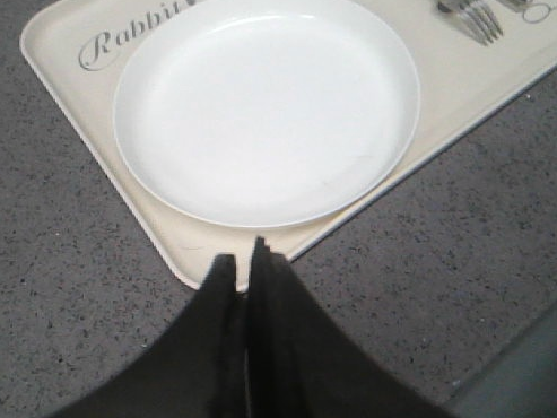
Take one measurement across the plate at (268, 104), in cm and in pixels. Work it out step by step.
Actual size ≈ 18.2 cm
Edges: (114, 107), (418, 107)
Apparent size = 418 - 114 = 304 px
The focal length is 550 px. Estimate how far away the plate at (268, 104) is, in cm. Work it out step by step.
Depth = focal length · actual size / apparent size = 550 · 18.2 / 304 = 32.9 cm
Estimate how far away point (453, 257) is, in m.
0.289
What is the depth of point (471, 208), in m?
0.302
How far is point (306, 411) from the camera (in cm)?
6.4
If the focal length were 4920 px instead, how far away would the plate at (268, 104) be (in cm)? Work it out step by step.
Depth = focal length · actual size / apparent size = 4920 · 18.2 / 304 = 294.6 cm
